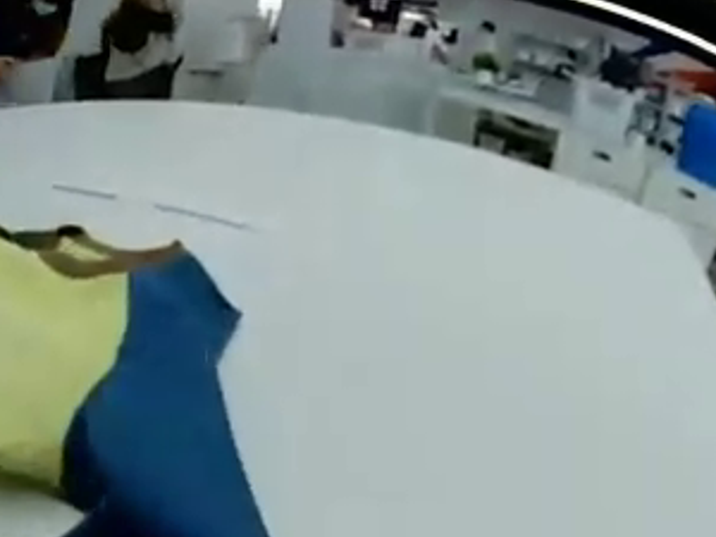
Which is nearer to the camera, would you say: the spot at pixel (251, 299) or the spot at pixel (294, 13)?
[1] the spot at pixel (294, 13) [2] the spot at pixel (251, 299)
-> 2
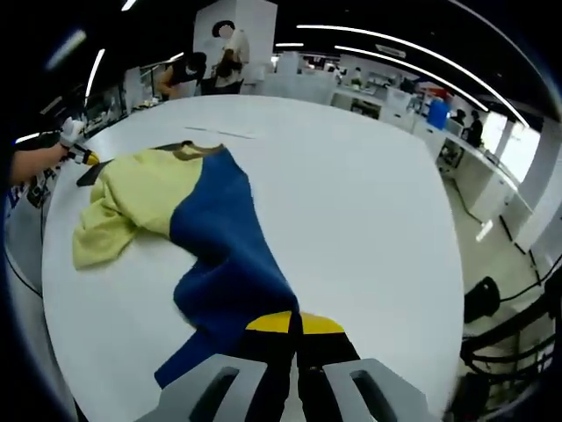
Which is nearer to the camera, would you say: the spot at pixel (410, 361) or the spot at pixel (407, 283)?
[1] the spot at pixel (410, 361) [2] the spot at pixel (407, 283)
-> 1
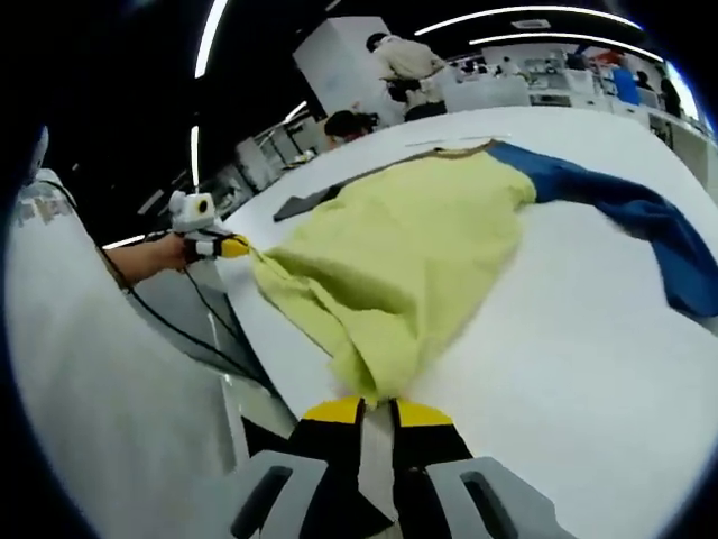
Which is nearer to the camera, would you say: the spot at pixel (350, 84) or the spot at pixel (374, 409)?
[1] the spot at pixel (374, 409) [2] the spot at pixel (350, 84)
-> 1
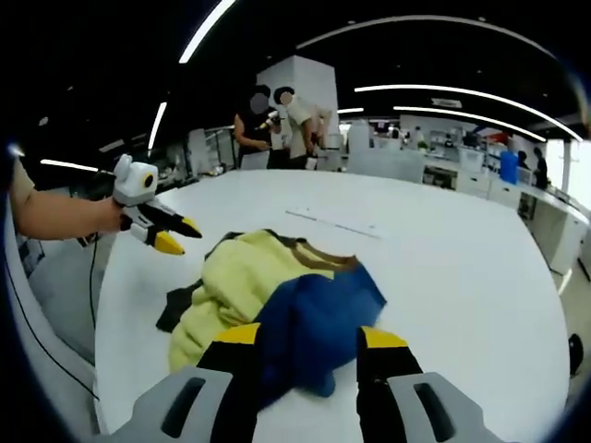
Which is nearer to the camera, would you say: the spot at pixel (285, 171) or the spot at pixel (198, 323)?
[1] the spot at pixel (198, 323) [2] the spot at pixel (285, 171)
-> 1
